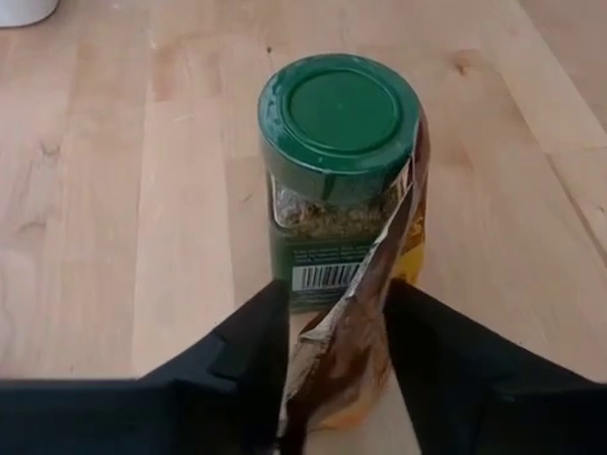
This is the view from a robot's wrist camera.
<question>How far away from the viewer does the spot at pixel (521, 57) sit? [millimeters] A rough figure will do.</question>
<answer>289</answer>
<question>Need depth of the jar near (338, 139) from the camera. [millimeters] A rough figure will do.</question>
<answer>103</answer>
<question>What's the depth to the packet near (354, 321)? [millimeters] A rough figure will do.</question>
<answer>84</answer>
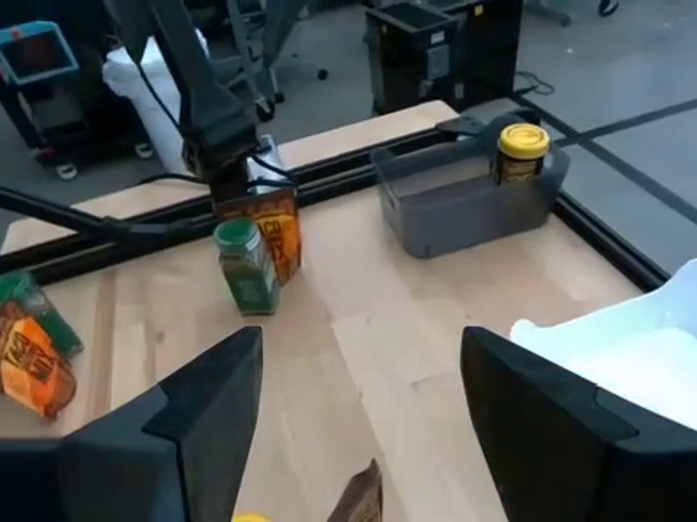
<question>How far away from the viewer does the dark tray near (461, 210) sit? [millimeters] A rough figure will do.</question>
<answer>510</answer>
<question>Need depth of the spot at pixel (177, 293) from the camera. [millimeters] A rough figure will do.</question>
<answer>555</answer>
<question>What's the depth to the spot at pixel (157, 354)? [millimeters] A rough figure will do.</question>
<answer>490</answer>
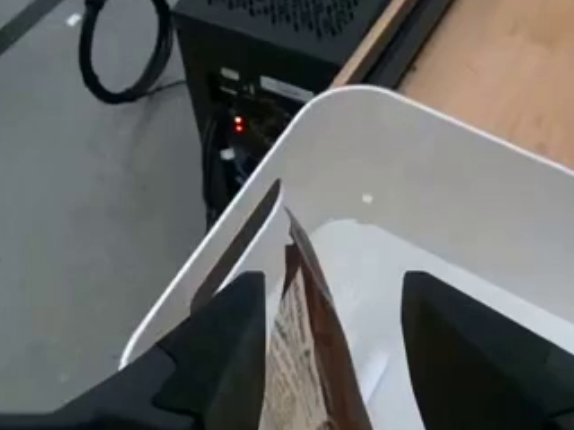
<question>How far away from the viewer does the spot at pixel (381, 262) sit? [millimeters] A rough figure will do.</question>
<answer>253</answer>
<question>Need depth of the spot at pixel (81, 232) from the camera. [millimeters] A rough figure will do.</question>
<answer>1203</answer>
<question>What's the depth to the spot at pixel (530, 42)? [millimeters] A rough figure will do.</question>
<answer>326</answer>
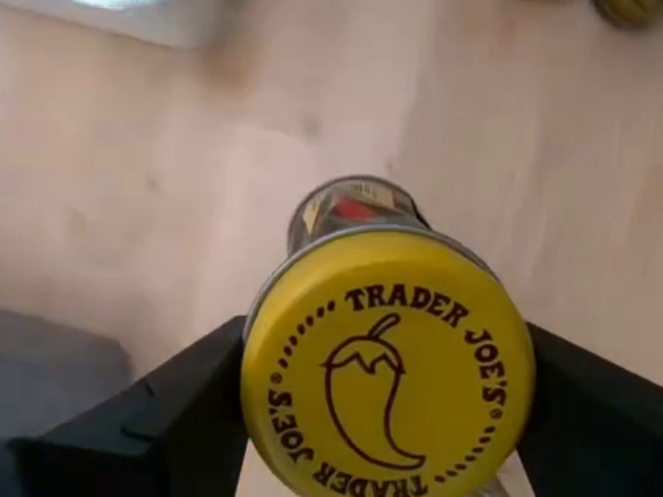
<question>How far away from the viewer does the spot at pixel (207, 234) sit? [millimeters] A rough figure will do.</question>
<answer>302</answer>
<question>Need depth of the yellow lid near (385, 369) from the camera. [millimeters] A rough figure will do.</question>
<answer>78</answer>
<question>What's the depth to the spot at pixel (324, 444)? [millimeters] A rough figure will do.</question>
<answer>80</answer>
